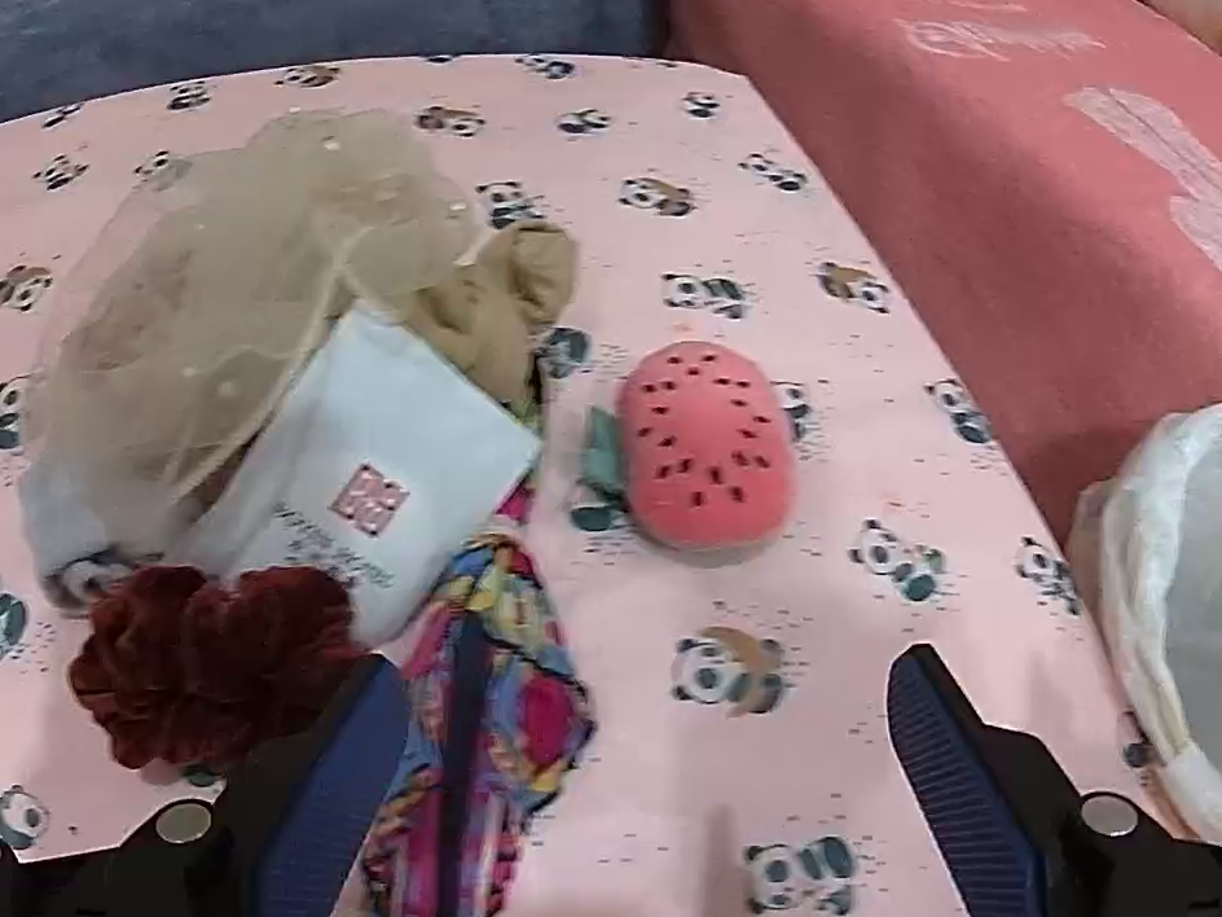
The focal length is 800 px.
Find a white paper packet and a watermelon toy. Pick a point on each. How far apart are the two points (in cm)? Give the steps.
White paper packet: at (382, 482), depth ≈ 20.1 cm
Watermelon toy: at (706, 443), depth ≈ 24.5 cm
Difference across the image ≈ 8.8 cm
Depth difference = 24.5 - 20.1 = 4.4 cm
Total distance = √(difference across the image² + depth difference²) = √(8.8² + 4.4²) = 9.8 cm
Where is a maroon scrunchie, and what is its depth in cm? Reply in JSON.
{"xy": [201, 653], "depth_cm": 16.3}
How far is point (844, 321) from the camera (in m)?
0.340
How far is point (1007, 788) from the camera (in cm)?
7.9
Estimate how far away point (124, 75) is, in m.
0.426
